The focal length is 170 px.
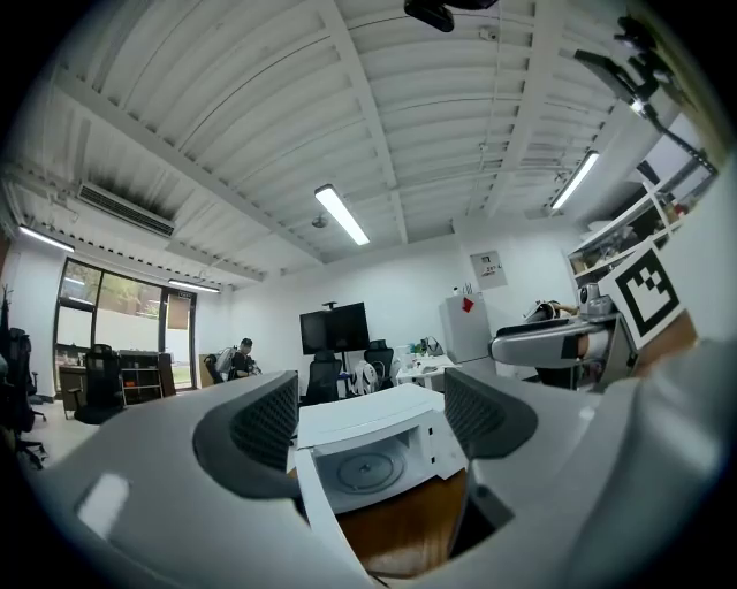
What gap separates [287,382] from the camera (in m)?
0.070

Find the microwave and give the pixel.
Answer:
[374,454]

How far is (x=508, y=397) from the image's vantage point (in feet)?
0.141

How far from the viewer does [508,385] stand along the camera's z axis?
0.050 meters

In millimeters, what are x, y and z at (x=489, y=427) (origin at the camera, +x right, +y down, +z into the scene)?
(43, 50, 45)

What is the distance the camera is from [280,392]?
6.5 centimetres

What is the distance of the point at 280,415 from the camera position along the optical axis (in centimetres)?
6.3

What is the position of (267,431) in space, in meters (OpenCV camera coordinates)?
(-0.043, 0.060, 0.054)

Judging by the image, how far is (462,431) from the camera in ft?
0.203

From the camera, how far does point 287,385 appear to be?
2.76 inches

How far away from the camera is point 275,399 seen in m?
0.061
